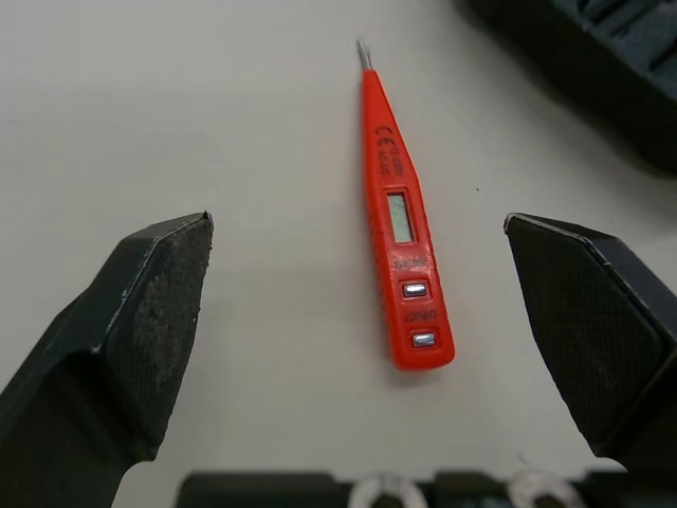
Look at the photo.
### For this image, determine the depth of the orange tester pen at (401, 248).
133 mm

### i need the depth for the surface at (318, 132)
157 mm

### 300 mm — is the surface at (578, 121) closer than that to the camera?
yes

### How big is the depth gap between the surface at (378, 397) and the surface at (632, 324)?
60 mm

### how far is the surface at (632, 324) from the orange tester pen at (401, 248) in real life
78 mm

